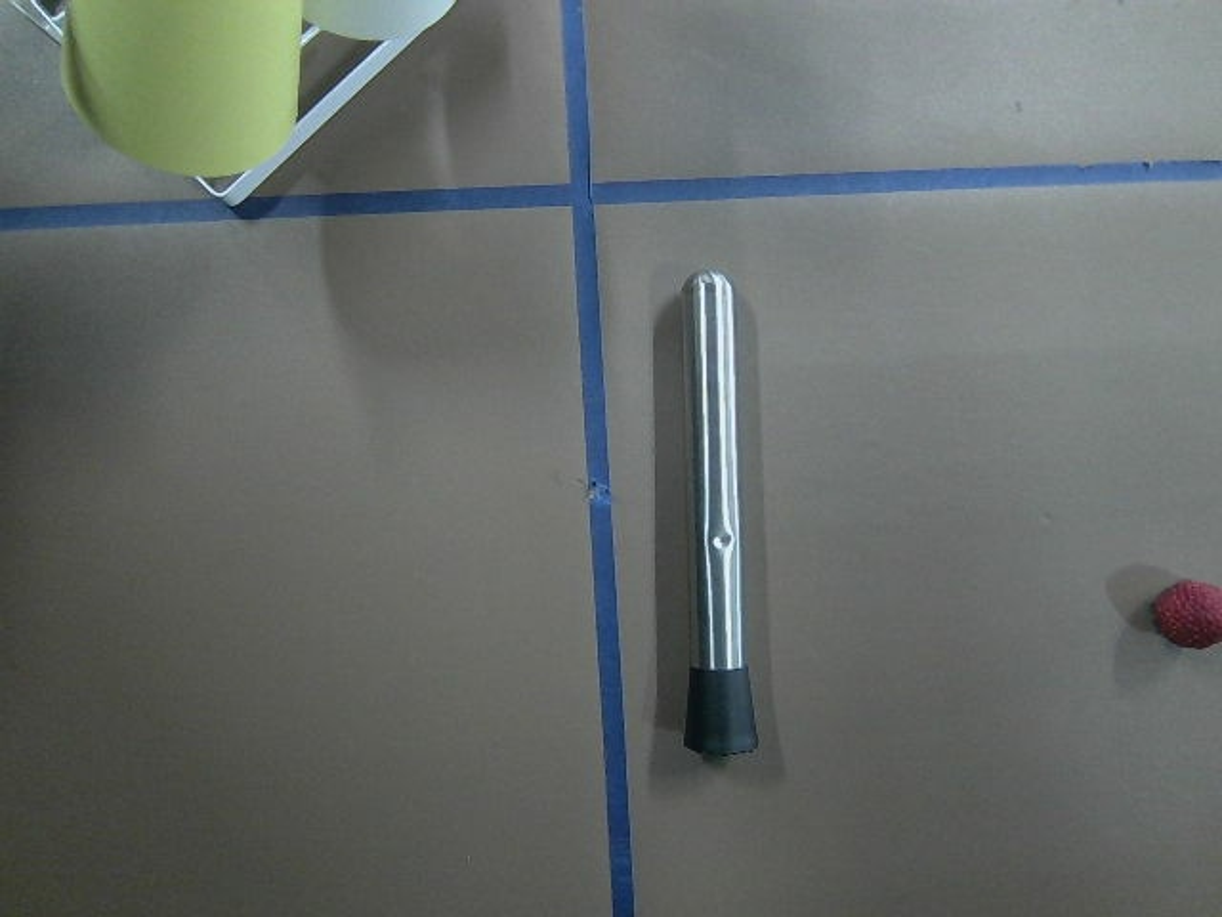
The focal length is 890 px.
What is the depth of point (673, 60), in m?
0.403
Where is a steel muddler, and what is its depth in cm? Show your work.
Position in the image: (715, 518)
Edges: (718, 274), (720, 759)
Size in pixels = √((720 − 718)² + (759 − 274)²) = 485 px
Physical size ≈ 20.7 cm
Distance from the camera = focal length × physical size ÷ size in pixels = 890 × 20.7 ÷ 485 = 38.0 cm
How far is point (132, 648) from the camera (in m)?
0.384
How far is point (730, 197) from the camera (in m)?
0.404
